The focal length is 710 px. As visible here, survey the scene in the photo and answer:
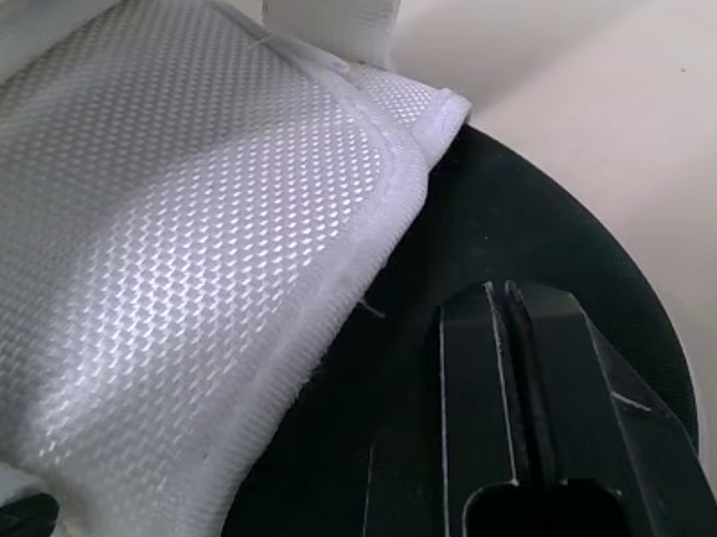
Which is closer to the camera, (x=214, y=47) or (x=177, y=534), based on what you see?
(x=177, y=534)

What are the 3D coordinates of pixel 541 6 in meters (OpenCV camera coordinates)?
(0.052, -0.075, 0.195)

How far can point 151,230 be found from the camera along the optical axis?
0.084 meters

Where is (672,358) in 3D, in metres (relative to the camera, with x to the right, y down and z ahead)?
(0.048, 0.014, 0.102)

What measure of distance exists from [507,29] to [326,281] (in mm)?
134

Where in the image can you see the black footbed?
(584, 234)

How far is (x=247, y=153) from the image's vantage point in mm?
94

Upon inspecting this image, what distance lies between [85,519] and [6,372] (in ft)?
0.057

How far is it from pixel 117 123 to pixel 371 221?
0.113 ft

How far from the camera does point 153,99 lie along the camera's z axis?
0.314 ft

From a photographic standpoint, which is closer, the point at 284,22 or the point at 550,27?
the point at 284,22

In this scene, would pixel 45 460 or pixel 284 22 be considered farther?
pixel 284 22

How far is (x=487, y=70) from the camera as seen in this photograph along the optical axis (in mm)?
178

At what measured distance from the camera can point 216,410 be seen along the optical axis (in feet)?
0.248

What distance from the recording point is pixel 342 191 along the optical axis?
90mm

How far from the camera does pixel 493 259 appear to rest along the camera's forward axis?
4.32 inches

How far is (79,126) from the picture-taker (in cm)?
9.0

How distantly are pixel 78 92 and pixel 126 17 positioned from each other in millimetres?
16
